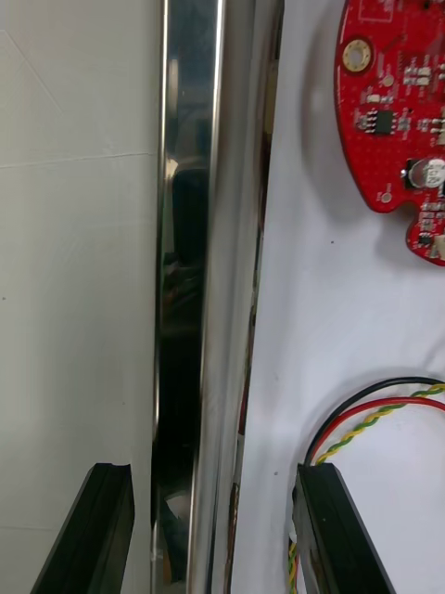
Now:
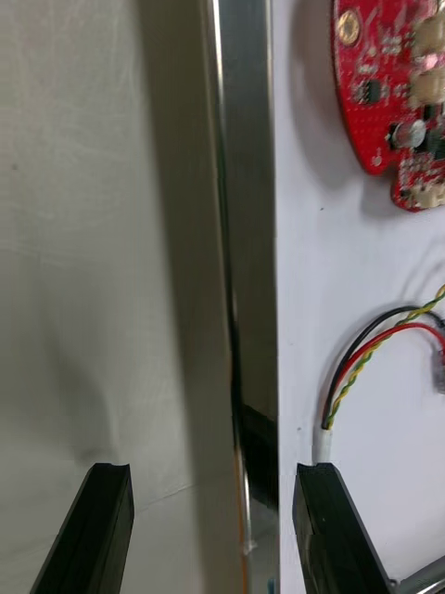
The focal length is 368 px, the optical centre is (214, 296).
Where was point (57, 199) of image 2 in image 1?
out of view
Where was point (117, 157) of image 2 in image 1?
out of view
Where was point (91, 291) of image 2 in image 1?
out of view
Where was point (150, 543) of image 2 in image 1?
out of view
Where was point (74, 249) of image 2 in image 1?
out of view
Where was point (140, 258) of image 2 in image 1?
out of view
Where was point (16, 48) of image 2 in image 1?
out of view
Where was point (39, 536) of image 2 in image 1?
out of view
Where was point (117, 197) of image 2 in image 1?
out of view
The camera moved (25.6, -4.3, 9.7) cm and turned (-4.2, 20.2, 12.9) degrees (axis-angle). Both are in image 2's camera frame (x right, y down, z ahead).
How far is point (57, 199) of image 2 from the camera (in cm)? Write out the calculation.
Same point in image 1: out of view, so can't triangulate
Depth by eye ≈ 8.7 cm
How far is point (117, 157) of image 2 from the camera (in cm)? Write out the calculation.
Same point in image 1: out of view, so can't triangulate
Depth by eye ≈ 8.8 cm
